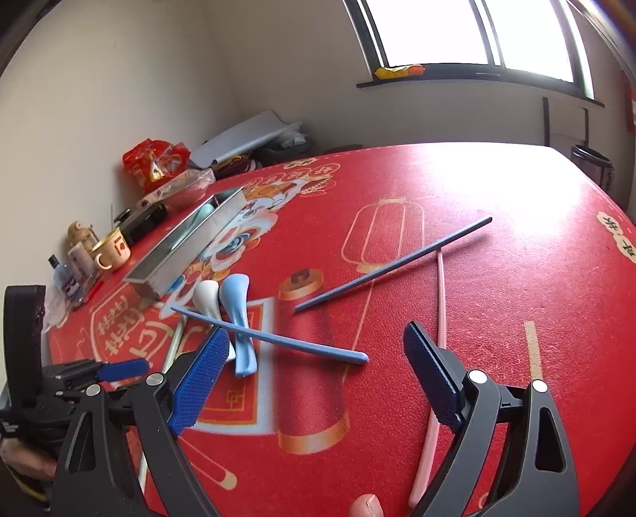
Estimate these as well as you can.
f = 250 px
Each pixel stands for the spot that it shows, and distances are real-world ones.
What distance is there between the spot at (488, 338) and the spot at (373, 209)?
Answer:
~8.8 inches
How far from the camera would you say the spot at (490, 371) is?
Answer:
~4.5 inches
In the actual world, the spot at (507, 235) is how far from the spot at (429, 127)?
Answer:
~43.8 inches
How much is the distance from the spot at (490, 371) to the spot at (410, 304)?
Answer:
~3.3 inches
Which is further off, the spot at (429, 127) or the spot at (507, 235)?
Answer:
the spot at (429, 127)
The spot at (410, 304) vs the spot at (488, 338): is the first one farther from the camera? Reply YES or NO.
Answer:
YES
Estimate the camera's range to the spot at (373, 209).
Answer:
~12.4 inches
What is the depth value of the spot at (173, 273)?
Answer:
~12.6 inches
